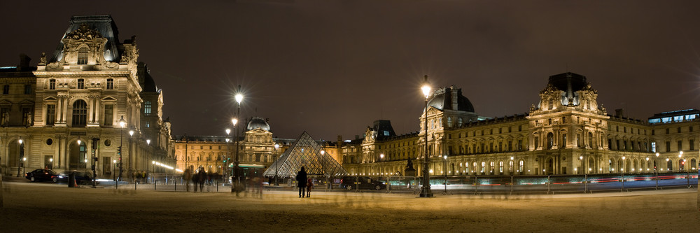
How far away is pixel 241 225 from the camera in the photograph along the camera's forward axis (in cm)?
1249

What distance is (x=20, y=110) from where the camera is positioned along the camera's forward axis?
2229 inches

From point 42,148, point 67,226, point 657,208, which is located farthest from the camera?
point 42,148

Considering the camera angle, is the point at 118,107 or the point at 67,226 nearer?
the point at 67,226

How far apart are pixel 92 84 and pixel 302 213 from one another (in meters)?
42.3

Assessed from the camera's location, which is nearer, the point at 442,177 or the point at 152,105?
the point at 442,177

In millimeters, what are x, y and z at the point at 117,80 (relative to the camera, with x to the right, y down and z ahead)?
(-20773, -3259, 52219)

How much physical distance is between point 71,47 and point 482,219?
48.2m

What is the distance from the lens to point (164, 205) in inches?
709

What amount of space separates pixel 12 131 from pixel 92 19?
1275 centimetres

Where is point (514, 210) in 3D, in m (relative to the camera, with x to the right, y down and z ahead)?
(4.87, 2.78, 17.30)

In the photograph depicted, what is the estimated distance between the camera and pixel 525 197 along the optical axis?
81.9 ft

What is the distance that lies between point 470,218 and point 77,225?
8902 mm

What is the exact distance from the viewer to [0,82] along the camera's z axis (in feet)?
188

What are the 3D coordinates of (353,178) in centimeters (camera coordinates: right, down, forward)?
(22, 445, 4166)

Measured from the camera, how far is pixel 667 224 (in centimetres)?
1271

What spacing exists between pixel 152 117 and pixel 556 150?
52.9 m

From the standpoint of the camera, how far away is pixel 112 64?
2055 inches

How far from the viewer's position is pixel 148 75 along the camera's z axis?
7600 cm

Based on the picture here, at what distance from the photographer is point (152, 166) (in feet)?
232

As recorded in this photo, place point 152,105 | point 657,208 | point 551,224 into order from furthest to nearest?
point 152,105
point 657,208
point 551,224

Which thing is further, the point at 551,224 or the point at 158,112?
the point at 158,112

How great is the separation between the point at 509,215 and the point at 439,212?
212 centimetres
